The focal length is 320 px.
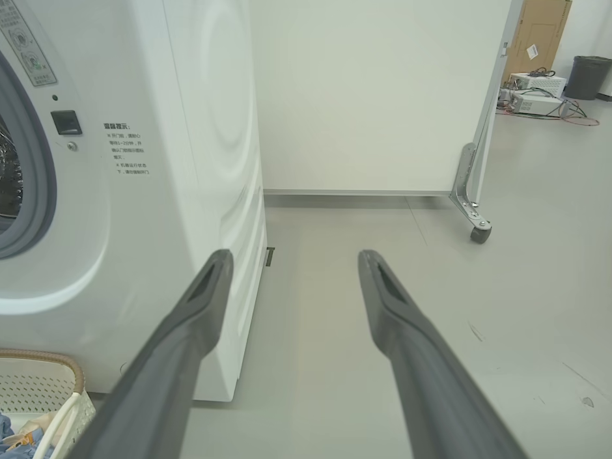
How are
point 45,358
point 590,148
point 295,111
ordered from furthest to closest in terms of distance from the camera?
point 590,148 > point 295,111 > point 45,358

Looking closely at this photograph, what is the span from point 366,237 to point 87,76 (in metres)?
0.777

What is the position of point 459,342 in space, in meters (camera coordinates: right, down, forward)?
(0.288, 0.214, 0.605)

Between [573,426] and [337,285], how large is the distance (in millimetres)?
464

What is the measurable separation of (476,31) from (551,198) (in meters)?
0.674

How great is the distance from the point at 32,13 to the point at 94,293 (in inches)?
10.29

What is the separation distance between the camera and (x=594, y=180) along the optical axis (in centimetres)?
128.3

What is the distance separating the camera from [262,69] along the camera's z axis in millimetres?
815

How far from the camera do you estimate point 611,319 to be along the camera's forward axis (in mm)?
662

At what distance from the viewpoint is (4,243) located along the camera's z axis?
32.2 centimetres

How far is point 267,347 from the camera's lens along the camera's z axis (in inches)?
23.26

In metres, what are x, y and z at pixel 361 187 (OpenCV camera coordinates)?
(0.163, -0.126, 0.989)

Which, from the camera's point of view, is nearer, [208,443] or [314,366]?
[208,443]

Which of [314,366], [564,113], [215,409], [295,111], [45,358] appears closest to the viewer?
[45,358]

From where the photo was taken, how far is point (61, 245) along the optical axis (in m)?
0.329

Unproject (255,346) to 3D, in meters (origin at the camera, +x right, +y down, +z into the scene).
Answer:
(-0.098, 0.224, 0.593)

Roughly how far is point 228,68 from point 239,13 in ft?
0.420

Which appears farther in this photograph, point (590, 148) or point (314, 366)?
point (590, 148)

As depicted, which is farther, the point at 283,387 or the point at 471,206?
the point at 471,206

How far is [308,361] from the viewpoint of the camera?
56.7 centimetres

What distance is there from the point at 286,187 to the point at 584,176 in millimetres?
1201

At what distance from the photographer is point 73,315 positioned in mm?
357

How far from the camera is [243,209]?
559 millimetres
